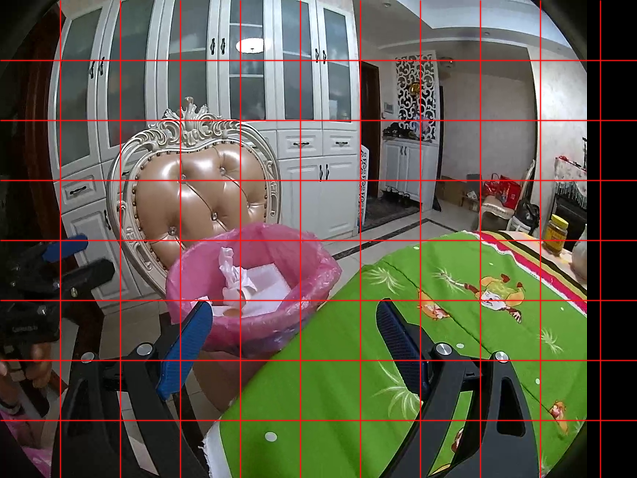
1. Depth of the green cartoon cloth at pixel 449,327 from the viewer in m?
approximately 0.23 m
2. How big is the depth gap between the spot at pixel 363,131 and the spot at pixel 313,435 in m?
approximately 2.80 m
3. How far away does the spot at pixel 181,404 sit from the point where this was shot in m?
approximately 0.71 m
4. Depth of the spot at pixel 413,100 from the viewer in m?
approximately 2.56 m
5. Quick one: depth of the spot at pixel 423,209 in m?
approximately 2.82 m
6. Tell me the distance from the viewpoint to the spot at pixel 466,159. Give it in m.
approximately 2.81 m
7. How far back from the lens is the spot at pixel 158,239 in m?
approximately 0.48 m
